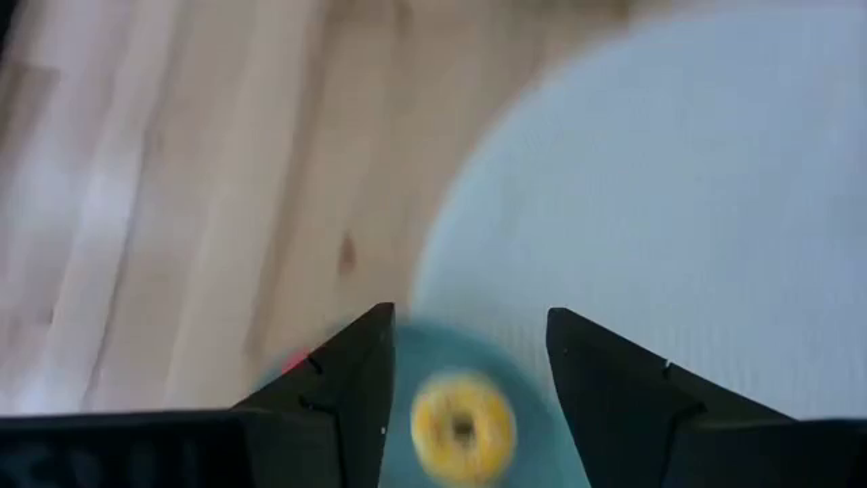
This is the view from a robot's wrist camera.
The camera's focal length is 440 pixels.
### Work out how the tool tip must move in its own frame to touch the round teal plate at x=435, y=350. [centimeters] Return JSON. Positive means left and up and forward.
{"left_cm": 1.1, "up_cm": -7.2, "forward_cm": 9.8}

### distance from camera to the small donut (centimeters)? Return JSON.
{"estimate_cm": 20.8}

### Vertical misalignment, gripper frame, to the small donut: how much and which way (centimeters)? Return JSON. Count up as positive.
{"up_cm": -9.3}

